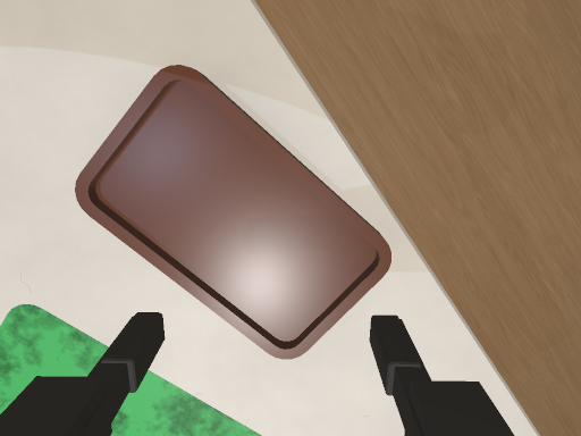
The estimated depth of the tray @ 230,215 from the camera is 0.244 metres.
The front-to-back separation from pixel 28,165 back to pixel 325,48 is 0.728 metres.
The estimated distance from pixel 200,392 to the tray @ 230,215 is 0.132 metres.
Seen from the camera, pixel 99,273 lies at a depth of 0.257 metres.
The vector from pixel 529,135 to pixel 211,417 has a length of 1.054 metres.
Checking pixel 211,417 against pixel 110,65, the one with less depth is pixel 110,65.
The distance from the camera to pixel 529,135 is 1.023 metres.
The distance from the camera to pixel 200,392 is 0.281 metres.
